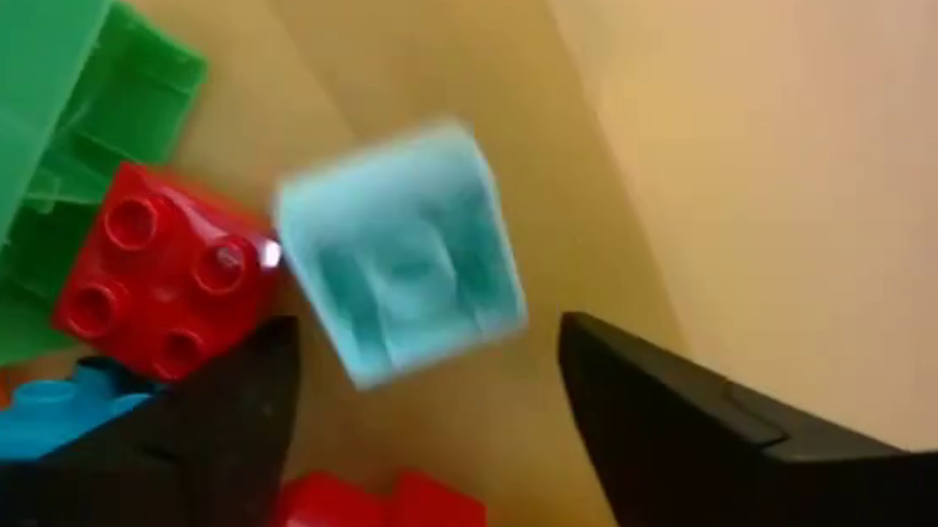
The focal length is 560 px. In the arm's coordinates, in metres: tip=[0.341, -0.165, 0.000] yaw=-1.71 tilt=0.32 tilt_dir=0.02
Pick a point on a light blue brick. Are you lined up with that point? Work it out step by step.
Light blue brick: pixel (401, 254)
Where the gripper would land: (443, 347)
Offset right in the image ≈ -0.008 m
Offset up in the image ≈ 0.019 m
Image right, in the arm's axes = (cos(yaw), sin(yaw)) = (cos(-1.71), sin(-1.71)) = (-0.139, -0.990)
Image up, in the arm's axes = (-sin(yaw), cos(yaw)) = (0.990, -0.139)
Move = offset right · image right + offset up · image up = -0.008 · (-0.139, -0.990) + 0.019 · (0.990, -0.139) = (0.020, 0.005) m
Goal = tip + move = (0.341, -0.165) + (0.020, 0.005) = (0.361, -0.160) m
Distance to move = √(0.020² + 0.005²) = 0.021 m
Lined up (within 0.02 m)? 0.021 ≥ 0.02, so no
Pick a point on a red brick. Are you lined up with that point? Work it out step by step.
Red brick: pixel (162, 289)
Where the gripper would land: (443, 347)
Offset right in the image ≈ -0.047 m
Offset up in the image ≈ 0.013 m
Image right, in the arm's axes = (cos(yaw), sin(yaw)) = (cos(-1.71), sin(-1.71)) = (-0.139, -0.990)
Image up, in the arm's axes = (-sin(yaw), cos(yaw)) = (0.990, -0.139)
Move = offset right · image right + offset up · image up = -0.047 · (-0.139, -0.990) + 0.013 · (0.990, -0.139) = (0.019, 0.045) m
Goal = tip + move = (0.341, -0.165) + (0.019, 0.045) = (0.360, -0.120) m
Distance to move = √(0.019² + 0.045²) = 0.049 m
Lined up (within 0.02 m)? 0.049 ≥ 0.02, so no
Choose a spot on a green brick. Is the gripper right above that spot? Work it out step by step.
Green brick: pixel (0, 169)
Where the gripper would land: (443, 347)
Offset right in the image ≈ -0.066 m
Offset up in the image ≈ 0.031 m
Image right, in the arm's axes = (cos(yaw), sin(yaw)) = (cos(-1.71), sin(-1.71)) = (-0.139, -0.990)
Image up, in the arm's axes = (-sin(yaw), cos(yaw)) = (0.990, -0.139)
Move = offset right · image right + offset up · image up = -0.066 · (-0.139, -0.990) + 0.031 · (0.990, -0.139) = (0.040, 0.061) m
Goal = tip + move = (0.341, -0.165) + (0.040, 0.061) = (0.381, -0.104) m
Distance to move = √(0.040² + 0.061²) = 0.073 m
Lined up (within 0.02 m)? 0.073 ≥ 0.02, so no
